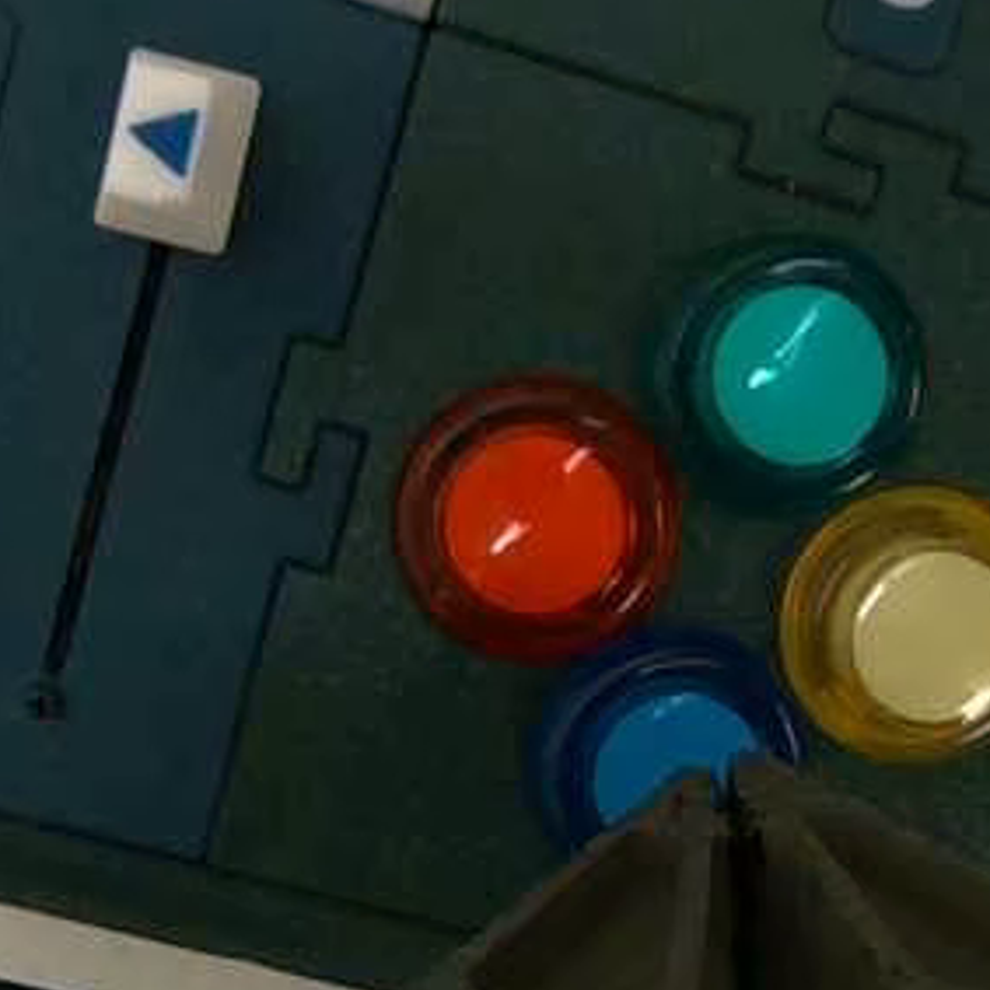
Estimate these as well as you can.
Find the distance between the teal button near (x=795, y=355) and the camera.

About 16.9 centimetres from the camera.

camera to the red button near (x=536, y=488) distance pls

Maybe 16.8 centimetres.

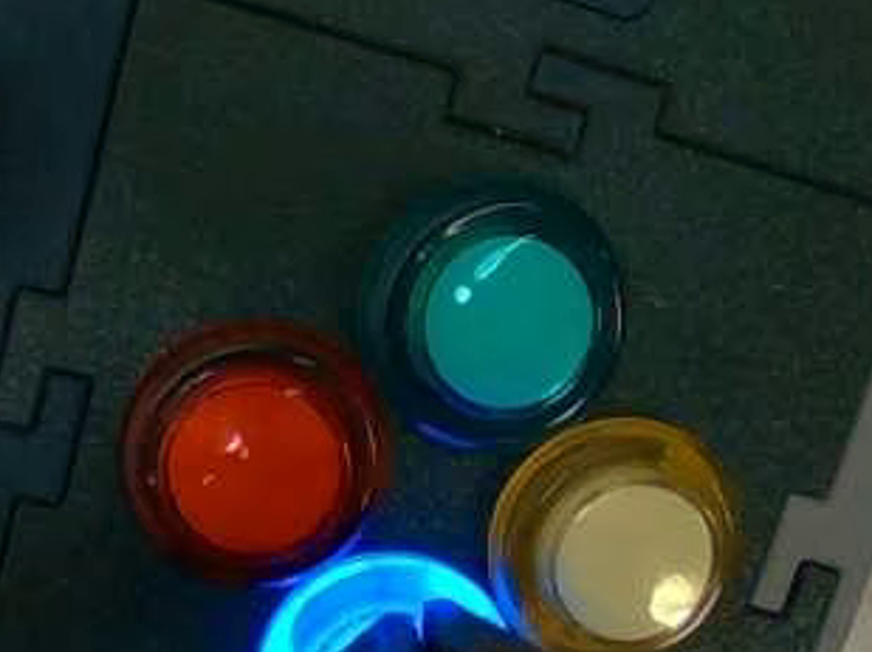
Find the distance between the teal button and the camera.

About 14.1 centimetres from the camera.

